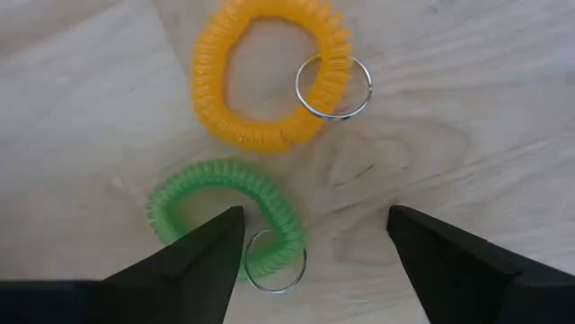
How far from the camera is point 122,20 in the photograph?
0.088m

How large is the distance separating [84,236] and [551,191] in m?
0.168

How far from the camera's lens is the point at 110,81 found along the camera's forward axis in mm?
93

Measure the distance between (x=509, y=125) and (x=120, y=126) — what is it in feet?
0.421

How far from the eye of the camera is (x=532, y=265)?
0.061 meters

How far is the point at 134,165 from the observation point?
10.0cm

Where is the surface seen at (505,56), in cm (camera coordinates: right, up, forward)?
(6.7, 3.4, 8.9)

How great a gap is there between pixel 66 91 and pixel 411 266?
0.410 feet

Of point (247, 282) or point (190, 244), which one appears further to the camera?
point (247, 282)

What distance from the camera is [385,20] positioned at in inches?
3.42

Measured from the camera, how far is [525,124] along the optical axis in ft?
0.309

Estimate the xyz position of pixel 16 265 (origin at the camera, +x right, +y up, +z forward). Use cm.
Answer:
(-10.4, -3.8, 11.0)

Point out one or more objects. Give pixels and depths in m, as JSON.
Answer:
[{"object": "orange keychain", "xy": [269, 76], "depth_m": 0.092}, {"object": "green keychain", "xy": [279, 212], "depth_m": 0.095}]

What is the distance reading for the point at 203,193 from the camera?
10.1 centimetres

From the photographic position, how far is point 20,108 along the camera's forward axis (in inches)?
3.75

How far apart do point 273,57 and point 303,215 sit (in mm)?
54

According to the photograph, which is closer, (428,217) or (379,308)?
(428,217)
